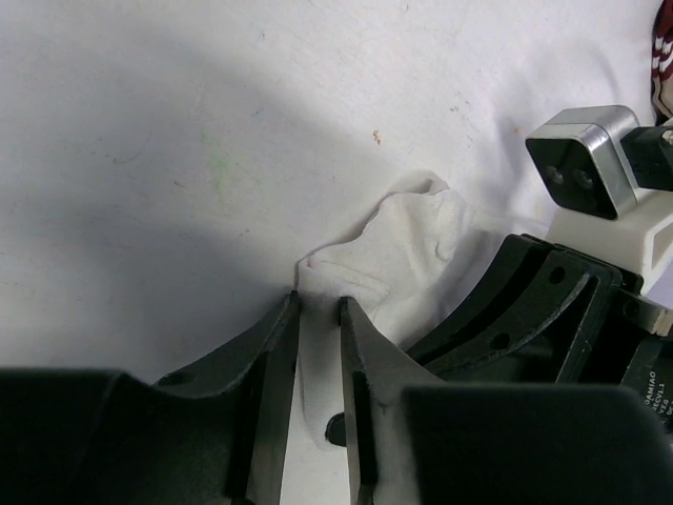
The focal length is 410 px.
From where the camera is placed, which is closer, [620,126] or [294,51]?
[294,51]

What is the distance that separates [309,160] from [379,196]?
39mm

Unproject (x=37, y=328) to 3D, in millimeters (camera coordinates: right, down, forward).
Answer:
(-73, 18, 100)

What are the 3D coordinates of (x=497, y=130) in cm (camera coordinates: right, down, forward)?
(8.3, -6.3, 20.8)

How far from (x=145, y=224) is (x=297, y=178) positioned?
0.164 feet

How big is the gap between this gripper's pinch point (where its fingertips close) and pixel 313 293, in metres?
0.006

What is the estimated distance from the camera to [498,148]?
0.703 feet

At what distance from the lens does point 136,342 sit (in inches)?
4.62

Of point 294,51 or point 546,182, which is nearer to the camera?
point 294,51

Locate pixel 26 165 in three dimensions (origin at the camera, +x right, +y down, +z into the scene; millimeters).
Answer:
(-68, -20, 89)

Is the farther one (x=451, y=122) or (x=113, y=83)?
(x=451, y=122)

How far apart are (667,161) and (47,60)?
0.196 meters

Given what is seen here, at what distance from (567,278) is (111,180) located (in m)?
0.157

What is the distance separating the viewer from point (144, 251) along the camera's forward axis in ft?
0.366

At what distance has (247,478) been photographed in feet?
0.252

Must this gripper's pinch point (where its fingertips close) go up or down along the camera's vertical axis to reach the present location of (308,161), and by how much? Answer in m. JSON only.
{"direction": "up", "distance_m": 0.049}

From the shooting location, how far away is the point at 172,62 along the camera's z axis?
0.102 metres

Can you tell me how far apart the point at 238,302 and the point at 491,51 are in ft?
0.517

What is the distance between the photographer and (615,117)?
0.530 feet

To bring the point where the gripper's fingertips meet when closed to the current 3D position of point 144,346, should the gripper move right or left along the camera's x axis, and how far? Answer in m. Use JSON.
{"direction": "left", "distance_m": 0.050}

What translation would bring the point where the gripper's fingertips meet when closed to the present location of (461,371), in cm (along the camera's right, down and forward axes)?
(5.7, 2.9, 1.6)

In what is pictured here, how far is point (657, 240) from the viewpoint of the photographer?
6.36 inches

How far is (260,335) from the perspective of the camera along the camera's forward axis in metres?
0.102

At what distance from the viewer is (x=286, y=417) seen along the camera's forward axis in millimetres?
137

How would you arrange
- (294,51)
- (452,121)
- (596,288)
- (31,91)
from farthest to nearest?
(452,121) → (596,288) → (294,51) → (31,91)

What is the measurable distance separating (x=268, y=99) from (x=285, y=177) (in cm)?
2.4

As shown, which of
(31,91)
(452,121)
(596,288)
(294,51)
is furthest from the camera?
(452,121)
